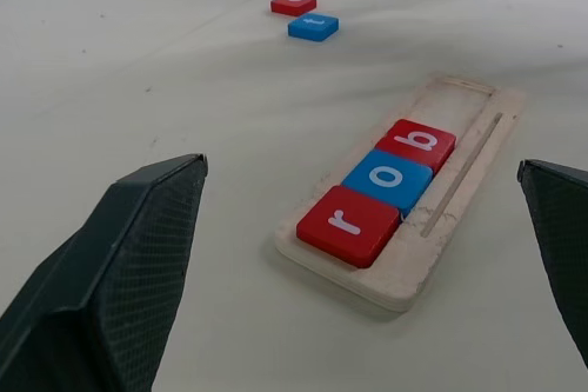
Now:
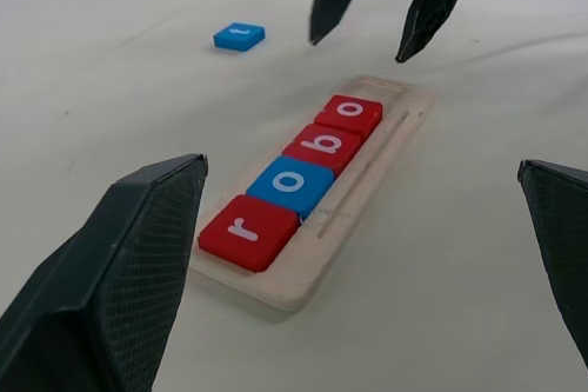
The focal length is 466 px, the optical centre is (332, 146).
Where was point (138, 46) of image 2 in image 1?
[210, 32]
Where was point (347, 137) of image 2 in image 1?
[442, 135]
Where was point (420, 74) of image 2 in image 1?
[506, 76]
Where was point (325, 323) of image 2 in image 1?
[425, 327]
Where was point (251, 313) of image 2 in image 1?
[345, 310]
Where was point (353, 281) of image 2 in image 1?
[450, 286]
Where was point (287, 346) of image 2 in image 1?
[388, 348]
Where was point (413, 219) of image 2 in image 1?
[509, 225]
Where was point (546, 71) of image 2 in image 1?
out of view
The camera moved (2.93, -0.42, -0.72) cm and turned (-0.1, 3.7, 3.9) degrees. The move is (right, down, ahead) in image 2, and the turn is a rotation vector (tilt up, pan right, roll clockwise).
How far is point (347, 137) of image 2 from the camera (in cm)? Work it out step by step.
In image 1: (442, 135)
Lens distortion: small
Without the rotation = (442, 135) rotated by (0.1, -3.7, -3.9) degrees = (410, 128)
Parallax in x = 410 - 347 = 63 px
Pixels from centre = 410 - 332 = 78 px
Depth = (focal length * move right - pixels from centre * move ahead) / parallax = (466 * 2.93 - 78 * (-0.72)) / 63 = (1365.38 - (-56.16)) / 63 = 1421.54 / 63 = 22.6 cm
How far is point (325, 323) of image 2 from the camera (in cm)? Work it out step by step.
In image 1: (425, 327)
Lens distortion: small
Without the rotation = (425, 327) rotated by (0.1, -3.7, -3.9) degrees = (406, 318)
Parallax in x = 406 - 325 = 81 px
Pixels from centre = 406 - 332 = 74 px
Depth = (focal length * move right - pixels from centre * move ahead) / parallax = (466 * 2.93 - 74 * (-0.72)) / 81 = (1365.38 - (-53.28)) / 81 = 1418.66 / 81 = 17.5 cm
